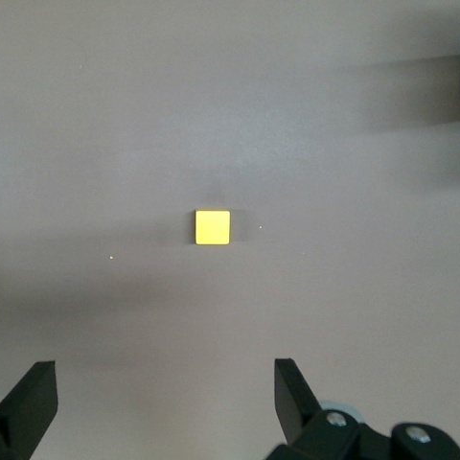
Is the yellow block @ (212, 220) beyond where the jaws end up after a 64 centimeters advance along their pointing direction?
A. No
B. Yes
A

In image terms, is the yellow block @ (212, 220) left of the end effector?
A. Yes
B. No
B

